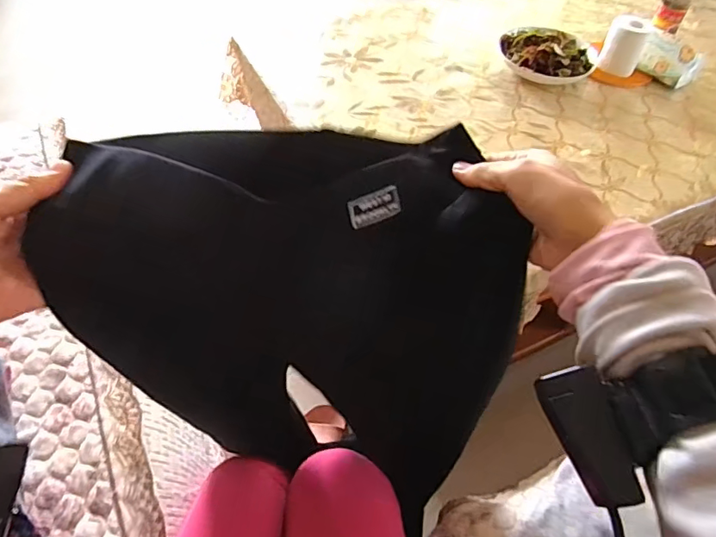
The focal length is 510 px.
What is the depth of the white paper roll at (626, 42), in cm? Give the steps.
Opposite edges: (635, 16), (612, 75)
True size: about 12.8 cm
Size in pixels = sqrt((635 - 612)^2 + (75 - 16)^2) = 63 px
Depth = focal length * true size / size in pixels = 510 * 12.8 / 63 = 103.6 cm
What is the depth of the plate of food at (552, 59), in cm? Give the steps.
Opposite edges: (499, 47), (595, 57)
True size: about 19.6 cm
Size in pixels = sqrt((595 - 499)^2 + (57 - 47)^2) = 97 px
Depth = focal length * true size / size in pixels = 510 * 19.6 / 97 = 103.1 cm
